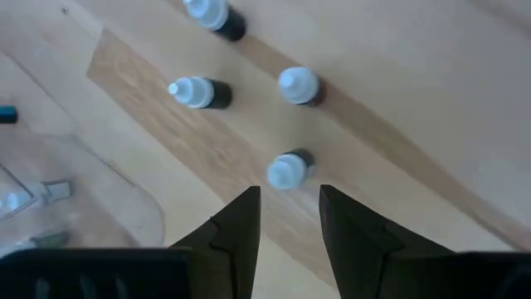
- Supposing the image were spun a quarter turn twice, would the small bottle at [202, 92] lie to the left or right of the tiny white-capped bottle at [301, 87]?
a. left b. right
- b. right
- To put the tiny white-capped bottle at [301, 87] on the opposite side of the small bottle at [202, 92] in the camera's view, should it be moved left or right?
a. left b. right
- a. left
